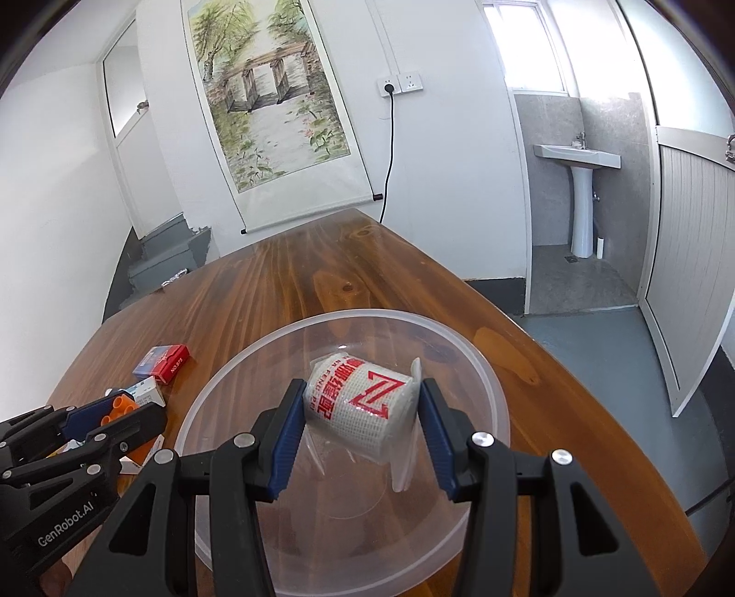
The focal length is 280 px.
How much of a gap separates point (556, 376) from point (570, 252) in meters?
2.074

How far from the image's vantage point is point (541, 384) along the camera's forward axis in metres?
0.167

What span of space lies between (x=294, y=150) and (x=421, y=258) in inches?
40.93

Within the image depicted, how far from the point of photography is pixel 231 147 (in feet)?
3.680

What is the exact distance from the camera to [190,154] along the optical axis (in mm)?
1178

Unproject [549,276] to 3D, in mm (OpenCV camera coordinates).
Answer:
(1169, -236, 1474)

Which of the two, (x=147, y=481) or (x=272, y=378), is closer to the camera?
(x=147, y=481)

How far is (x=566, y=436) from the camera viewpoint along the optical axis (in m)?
0.129

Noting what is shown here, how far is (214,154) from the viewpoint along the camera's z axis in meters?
1.158

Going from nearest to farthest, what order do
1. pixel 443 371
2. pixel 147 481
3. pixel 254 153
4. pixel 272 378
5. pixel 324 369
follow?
1. pixel 147 481
2. pixel 324 369
3. pixel 443 371
4. pixel 272 378
5. pixel 254 153

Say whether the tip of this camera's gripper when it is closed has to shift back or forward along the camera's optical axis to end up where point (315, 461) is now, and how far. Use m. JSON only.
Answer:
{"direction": "forward", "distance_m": 0.038}

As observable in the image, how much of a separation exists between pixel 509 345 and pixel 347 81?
117.4 centimetres

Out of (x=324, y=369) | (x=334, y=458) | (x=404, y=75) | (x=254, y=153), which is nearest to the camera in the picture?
(x=324, y=369)

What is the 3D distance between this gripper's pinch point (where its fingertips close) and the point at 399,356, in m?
0.100

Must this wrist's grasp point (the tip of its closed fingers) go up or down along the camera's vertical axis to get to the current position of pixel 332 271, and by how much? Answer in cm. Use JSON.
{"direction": "up", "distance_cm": 10.0}

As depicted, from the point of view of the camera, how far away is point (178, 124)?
1067 mm

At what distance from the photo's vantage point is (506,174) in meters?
0.931

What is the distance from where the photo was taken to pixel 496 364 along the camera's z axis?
19.6cm

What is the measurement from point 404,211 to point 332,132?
467 millimetres

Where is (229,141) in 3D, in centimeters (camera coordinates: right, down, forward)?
(-66.1, -86.1, 110.3)

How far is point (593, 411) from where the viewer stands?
0.434ft

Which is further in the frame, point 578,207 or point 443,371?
point 578,207

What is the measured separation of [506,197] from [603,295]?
89.3 cm

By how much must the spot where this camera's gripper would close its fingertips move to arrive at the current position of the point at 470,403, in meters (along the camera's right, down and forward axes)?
(0.067, 0.020, 0.034)

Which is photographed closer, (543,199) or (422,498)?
(422,498)

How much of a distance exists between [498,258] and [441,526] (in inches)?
48.60

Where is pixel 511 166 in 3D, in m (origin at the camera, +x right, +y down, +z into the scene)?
(0.598, -0.591, 0.905)
